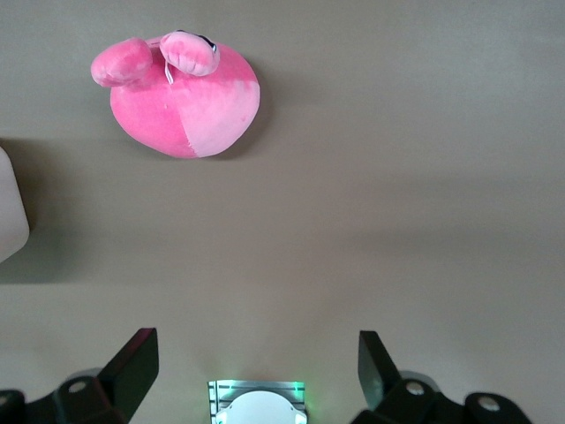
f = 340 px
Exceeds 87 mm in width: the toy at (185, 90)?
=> Yes.
